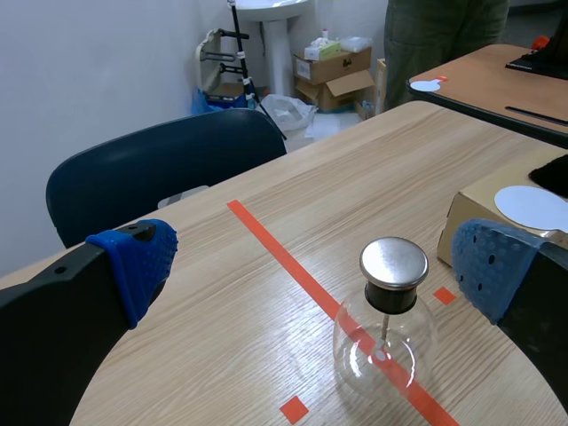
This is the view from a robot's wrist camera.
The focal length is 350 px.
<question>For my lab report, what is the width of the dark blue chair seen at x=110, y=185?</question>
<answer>13 cm</answer>
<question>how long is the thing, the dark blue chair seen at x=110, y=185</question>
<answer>41 cm</answer>
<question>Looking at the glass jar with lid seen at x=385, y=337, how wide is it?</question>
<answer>9 cm</answer>
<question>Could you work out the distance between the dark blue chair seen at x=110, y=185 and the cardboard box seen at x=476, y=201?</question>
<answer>56 cm</answer>
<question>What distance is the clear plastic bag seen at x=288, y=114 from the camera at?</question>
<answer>205 cm</answer>
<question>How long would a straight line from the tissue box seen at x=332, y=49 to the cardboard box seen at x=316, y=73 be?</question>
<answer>17 cm</answer>
